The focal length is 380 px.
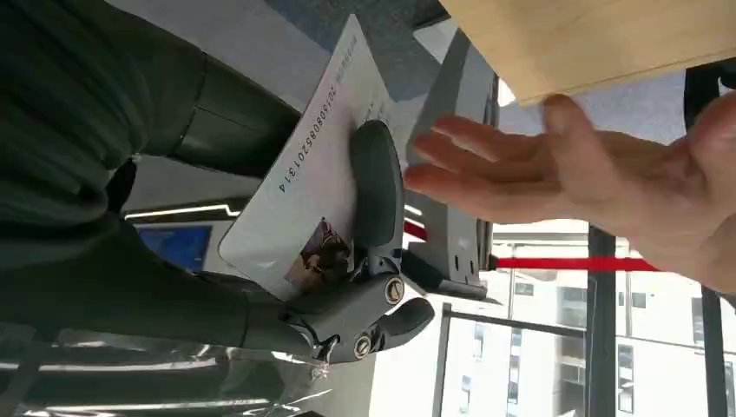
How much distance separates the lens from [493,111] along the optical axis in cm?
168.3

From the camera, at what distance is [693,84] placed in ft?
2.37

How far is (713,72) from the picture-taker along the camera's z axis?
0.70m

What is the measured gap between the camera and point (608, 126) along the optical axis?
2.01 meters

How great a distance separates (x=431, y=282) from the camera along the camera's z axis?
113.1 cm
